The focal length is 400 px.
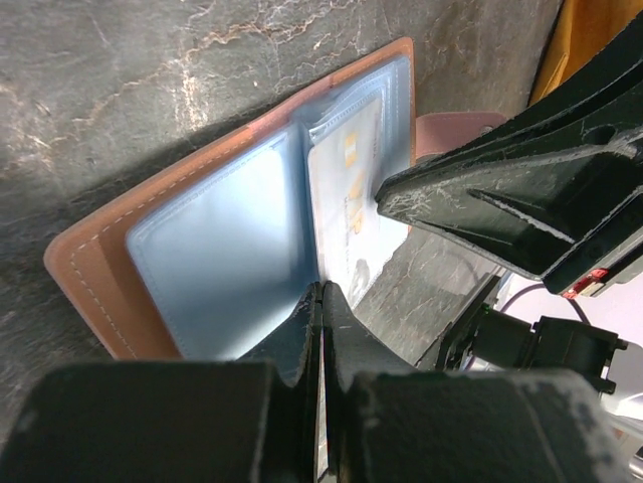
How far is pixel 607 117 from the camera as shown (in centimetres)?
13.6

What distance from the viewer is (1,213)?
73 mm

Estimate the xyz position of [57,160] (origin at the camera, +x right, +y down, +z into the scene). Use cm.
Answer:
(-5.4, -1.6, 7.8)

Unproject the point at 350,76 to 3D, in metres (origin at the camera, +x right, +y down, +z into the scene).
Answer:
(0.008, -0.061, 0.145)

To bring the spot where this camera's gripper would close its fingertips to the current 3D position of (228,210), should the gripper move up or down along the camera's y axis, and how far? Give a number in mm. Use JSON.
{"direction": "up", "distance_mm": 28}

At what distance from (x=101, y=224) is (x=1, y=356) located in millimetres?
34

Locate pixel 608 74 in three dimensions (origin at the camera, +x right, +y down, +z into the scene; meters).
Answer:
(0.104, -0.062, 0.144)

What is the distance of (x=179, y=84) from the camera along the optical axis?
0.094m

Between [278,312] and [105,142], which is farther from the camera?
[278,312]

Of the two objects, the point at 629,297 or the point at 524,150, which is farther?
the point at 629,297

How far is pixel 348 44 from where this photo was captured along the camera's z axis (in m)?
0.140

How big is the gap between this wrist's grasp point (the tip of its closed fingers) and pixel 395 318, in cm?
13.6

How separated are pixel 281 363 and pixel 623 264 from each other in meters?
0.151

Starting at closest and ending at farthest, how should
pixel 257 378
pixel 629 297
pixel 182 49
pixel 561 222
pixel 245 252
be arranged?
pixel 257 378 < pixel 182 49 < pixel 245 252 < pixel 561 222 < pixel 629 297

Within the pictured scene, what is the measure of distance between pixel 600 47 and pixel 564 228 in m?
0.304

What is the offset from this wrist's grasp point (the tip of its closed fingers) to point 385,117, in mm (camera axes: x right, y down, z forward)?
(25, -70, 10)

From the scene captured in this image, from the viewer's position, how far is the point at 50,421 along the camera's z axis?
30mm

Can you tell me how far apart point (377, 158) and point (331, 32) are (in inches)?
2.03

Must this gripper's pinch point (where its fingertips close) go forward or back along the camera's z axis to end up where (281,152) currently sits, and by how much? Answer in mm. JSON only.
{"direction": "back", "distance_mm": 30}

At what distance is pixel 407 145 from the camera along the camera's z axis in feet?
0.606

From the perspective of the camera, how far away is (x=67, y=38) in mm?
73

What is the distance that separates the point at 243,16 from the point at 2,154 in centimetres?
6.5

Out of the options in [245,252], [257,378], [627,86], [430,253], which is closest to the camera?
[257,378]

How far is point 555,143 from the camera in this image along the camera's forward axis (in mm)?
141

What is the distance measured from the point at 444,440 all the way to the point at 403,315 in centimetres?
26.2

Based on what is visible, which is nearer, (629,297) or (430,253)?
(430,253)

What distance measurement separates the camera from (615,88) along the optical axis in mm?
141
